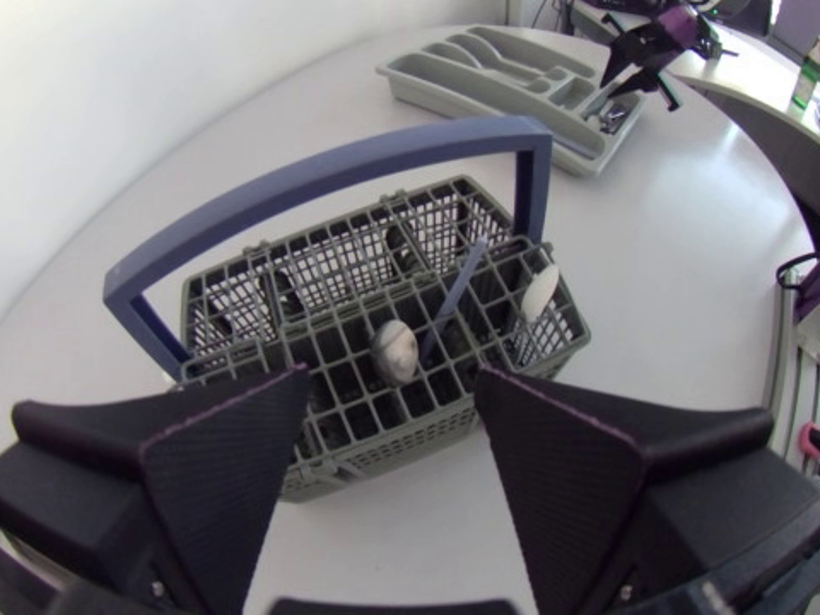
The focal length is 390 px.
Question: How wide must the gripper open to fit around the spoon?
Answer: roughly 22 mm

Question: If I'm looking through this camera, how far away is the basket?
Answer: roughly 243 mm

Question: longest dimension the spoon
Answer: roughly 31 mm

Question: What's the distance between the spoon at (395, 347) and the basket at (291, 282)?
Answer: roughly 98 mm

